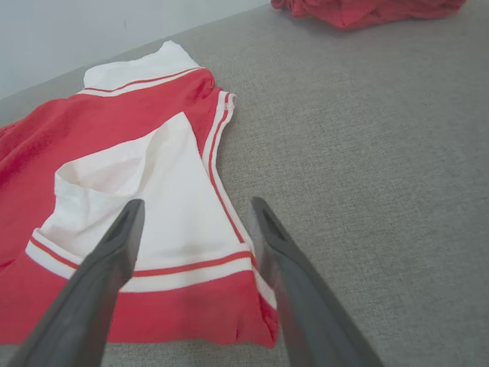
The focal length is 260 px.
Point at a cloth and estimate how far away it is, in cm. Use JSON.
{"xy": [353, 7], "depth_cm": 23.8}
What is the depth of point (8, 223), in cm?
22.4
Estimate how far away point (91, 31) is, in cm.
54.6
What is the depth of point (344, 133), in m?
0.19
